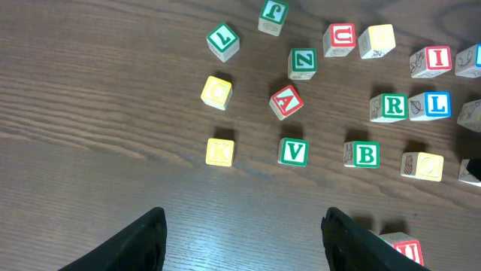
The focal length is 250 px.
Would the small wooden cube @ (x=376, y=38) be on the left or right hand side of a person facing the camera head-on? left
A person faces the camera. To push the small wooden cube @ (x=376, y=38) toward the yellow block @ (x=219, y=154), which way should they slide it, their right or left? right
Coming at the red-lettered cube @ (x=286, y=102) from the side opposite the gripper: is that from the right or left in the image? right
